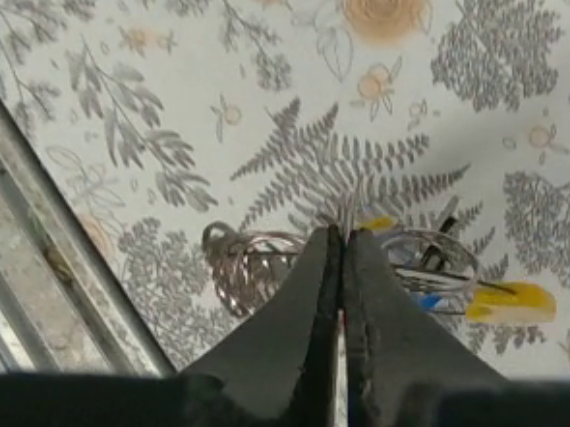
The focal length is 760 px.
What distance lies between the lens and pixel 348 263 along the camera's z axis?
12.1cm

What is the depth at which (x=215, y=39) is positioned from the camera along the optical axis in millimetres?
367

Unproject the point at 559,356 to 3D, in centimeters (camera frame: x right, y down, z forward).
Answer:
(11.9, 6.2, 32.6)

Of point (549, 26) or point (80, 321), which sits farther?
point (80, 321)

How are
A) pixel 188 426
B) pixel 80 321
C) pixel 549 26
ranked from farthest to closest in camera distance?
pixel 80 321 > pixel 549 26 > pixel 188 426

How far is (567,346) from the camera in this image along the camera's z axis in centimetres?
32.5

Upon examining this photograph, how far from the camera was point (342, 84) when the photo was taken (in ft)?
1.16

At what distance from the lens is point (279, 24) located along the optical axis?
1.185 ft

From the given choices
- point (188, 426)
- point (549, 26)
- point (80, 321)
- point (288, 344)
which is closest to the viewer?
point (188, 426)

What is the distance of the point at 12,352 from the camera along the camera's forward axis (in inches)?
14.86

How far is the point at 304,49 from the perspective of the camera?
358 mm

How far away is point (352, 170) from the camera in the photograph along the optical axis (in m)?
0.35

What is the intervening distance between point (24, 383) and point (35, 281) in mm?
359

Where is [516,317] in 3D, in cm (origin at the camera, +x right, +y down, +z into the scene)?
(10.2, 4.6, 33.0)

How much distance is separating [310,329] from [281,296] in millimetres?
14

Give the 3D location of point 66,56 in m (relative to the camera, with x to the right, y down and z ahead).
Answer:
(-0.109, -0.079, 0.383)

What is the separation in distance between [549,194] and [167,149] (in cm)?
18.0

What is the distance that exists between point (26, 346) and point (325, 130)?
0.18m

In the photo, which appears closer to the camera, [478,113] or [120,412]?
[120,412]

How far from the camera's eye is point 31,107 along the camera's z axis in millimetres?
385

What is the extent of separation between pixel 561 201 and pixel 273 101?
0.461 feet

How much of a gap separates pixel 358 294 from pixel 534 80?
26.2cm

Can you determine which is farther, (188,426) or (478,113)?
(478,113)
